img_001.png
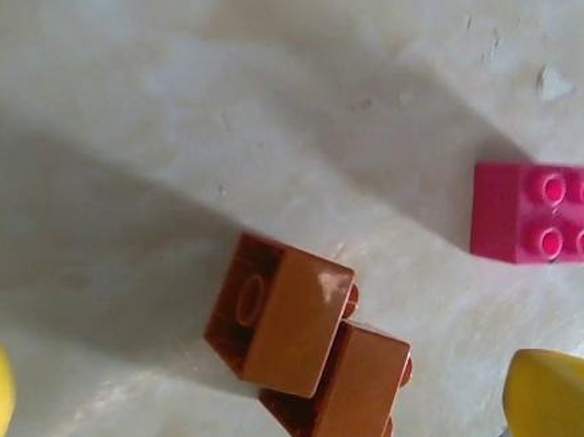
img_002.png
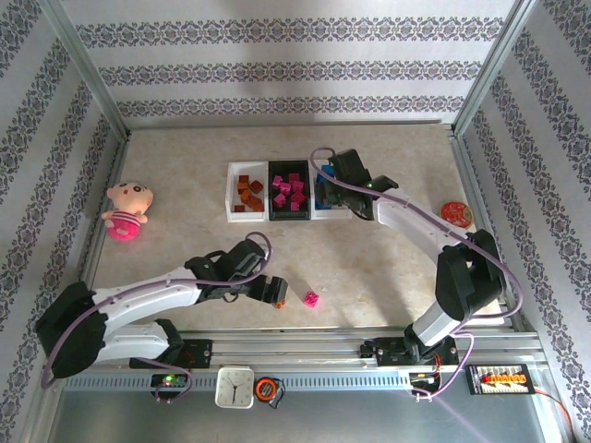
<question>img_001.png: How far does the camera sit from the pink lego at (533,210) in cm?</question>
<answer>16.5 cm</answer>
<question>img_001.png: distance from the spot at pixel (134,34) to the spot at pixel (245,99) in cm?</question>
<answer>3.4 cm</answer>
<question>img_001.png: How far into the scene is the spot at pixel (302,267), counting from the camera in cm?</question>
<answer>12.0 cm</answer>
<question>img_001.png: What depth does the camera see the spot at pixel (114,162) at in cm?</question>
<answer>13.1 cm</answer>
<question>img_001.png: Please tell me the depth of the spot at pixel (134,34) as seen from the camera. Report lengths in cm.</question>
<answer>13.0 cm</answer>
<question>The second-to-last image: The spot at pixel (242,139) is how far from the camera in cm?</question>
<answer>14.5 cm</answer>
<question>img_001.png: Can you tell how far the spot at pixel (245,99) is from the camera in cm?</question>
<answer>14.4 cm</answer>
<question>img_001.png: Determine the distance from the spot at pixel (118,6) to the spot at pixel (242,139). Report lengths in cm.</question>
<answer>4.7 cm</answer>
